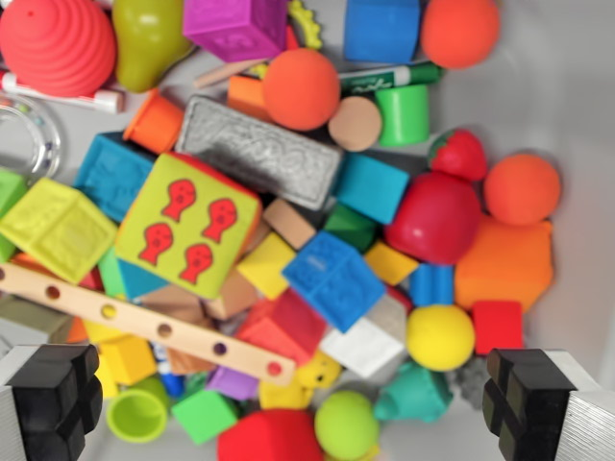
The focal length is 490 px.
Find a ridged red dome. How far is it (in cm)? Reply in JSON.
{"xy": [56, 42], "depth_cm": 34.2}
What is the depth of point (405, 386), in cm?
45.7
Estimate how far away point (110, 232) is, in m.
0.406
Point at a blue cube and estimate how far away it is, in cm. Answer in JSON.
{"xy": [330, 274], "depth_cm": 37.3}
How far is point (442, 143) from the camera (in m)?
0.408
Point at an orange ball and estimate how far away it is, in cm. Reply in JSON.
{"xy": [302, 90], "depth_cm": 35.2}
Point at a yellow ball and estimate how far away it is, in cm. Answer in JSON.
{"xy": [440, 336], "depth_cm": 43.0}
